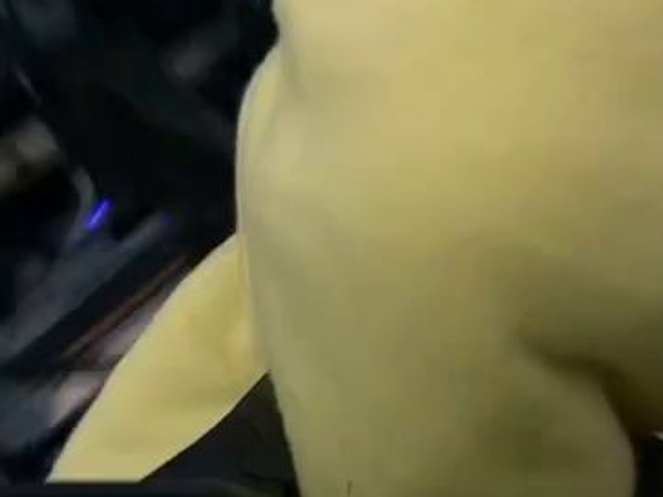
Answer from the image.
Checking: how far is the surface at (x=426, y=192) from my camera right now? 0.062 m
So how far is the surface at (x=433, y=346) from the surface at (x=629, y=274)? 0.021 m
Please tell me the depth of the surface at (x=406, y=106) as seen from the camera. 0.063 m
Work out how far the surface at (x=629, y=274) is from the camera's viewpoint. 0.060 m
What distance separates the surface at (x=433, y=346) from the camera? 0.061 m
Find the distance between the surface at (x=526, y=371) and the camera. 0.059 m
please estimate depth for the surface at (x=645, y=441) 0.065 m
